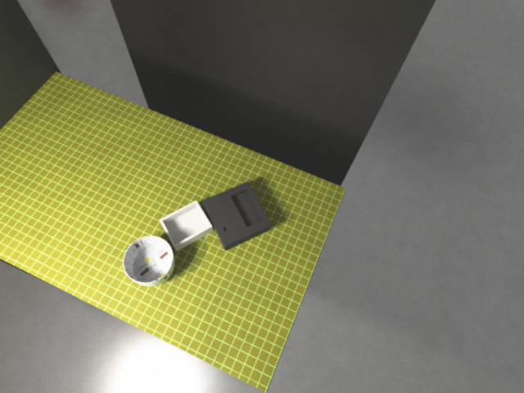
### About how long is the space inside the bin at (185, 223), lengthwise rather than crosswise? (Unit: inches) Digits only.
3.5

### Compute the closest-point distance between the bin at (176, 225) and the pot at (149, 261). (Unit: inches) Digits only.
0.3

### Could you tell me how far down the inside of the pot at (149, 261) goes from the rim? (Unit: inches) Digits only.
2.1

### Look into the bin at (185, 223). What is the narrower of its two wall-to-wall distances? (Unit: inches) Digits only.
2.7

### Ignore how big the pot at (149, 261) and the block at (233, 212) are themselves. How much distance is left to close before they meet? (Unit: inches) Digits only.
4.3

